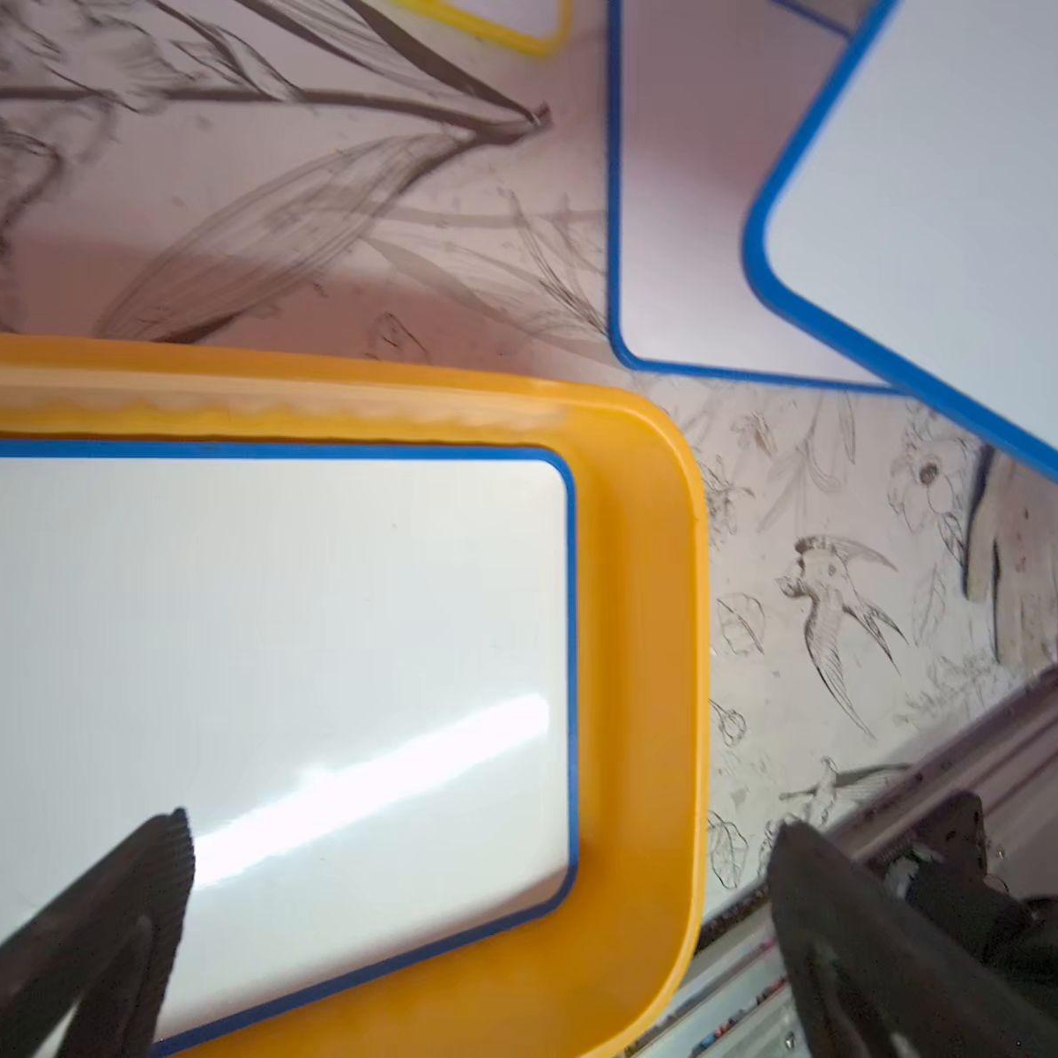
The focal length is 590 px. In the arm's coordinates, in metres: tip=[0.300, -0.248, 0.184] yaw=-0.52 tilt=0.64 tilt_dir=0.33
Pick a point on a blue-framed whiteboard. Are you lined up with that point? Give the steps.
Blue-framed whiteboard: at (8, 644)
Where the gripper would land if lowered straight down: (303, 649)
Offset right in the image ≈ -0.099 m
Offset up in the image ≈ 0.010 m
Image right, in the arm's axes = (cos(yaw), sin(yaw)) = (cos(-0.52), sin(-0.52)) = (0.868, -0.497)
Image up, in the arm's axes = (-sin(yaw), cos(yaw)) = (0.497, 0.868)
Move = offset right * image right + offset up * image up = -0.099 * (0.868, -0.497) + 0.010 * (0.497, 0.868) = (-0.081, 0.058) m
Goal = tip + move = (0.300, -0.248) + (-0.081, 0.058) = (0.219, -0.190) m
Distance to move = sqrt((-0.081)^2 + 0.058^2) = 0.100 m
Lined up (within 0.02 m)? 0.100 >= 0.02, so no
